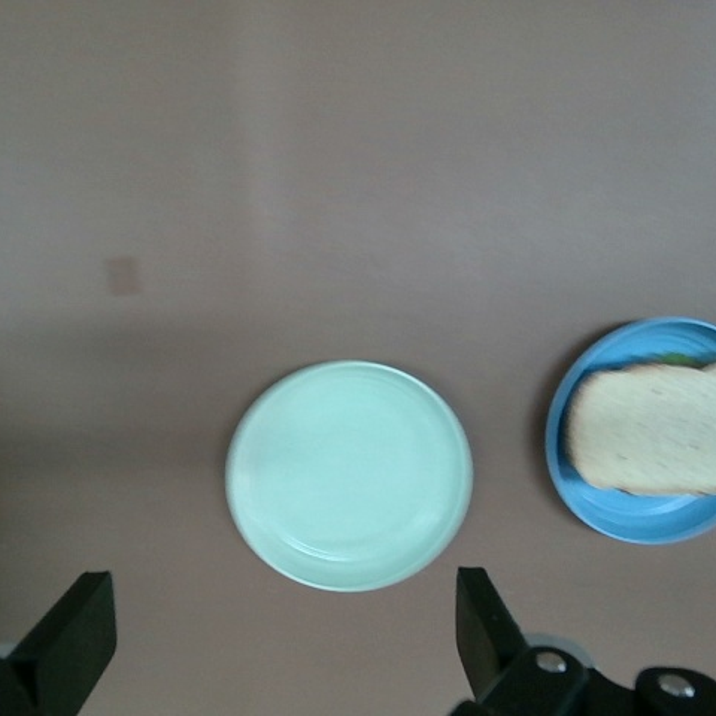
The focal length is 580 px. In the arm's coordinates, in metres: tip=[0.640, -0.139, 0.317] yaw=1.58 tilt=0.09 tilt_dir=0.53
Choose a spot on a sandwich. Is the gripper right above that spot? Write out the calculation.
Sandwich: pixel (664, 430)
Spot straight below the gripper: (294, 378)
Error right in the picture: about 0.295 m
Error up in the picture: about -0.046 m
Picture right, in the arm's axes = (cos(yaw), sin(yaw)) = (cos(1.58), sin(1.58)) = (-0.009, 1.000)
Picture up, in the arm's axes = (-sin(yaw), cos(yaw)) = (-1.000, -0.009)
Move = error right * picture right + error up * picture up = 0.295 * (-0.009, 1.000) + (-0.046) * (-1.000, -0.009) = (0.043, 0.295) m
Target = tip + move = (0.640, -0.139) + (0.043, 0.295) = (0.683, 0.156) m
Distance to move = sqrt(0.043^2 + 0.295^2) = 0.298 m
Lined up (within 0.02 m)? 0.298 >= 0.02, so no
